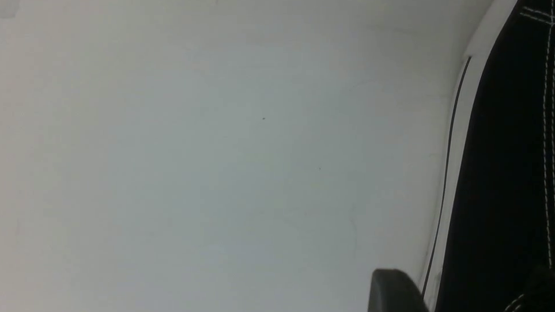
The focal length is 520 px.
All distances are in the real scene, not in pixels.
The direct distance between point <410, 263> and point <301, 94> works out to 10.2 centimeters.
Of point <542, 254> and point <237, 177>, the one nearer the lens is point <542, 254>.
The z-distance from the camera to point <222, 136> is 25.9 centimeters.
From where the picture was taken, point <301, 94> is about 26.3 centimeters away.
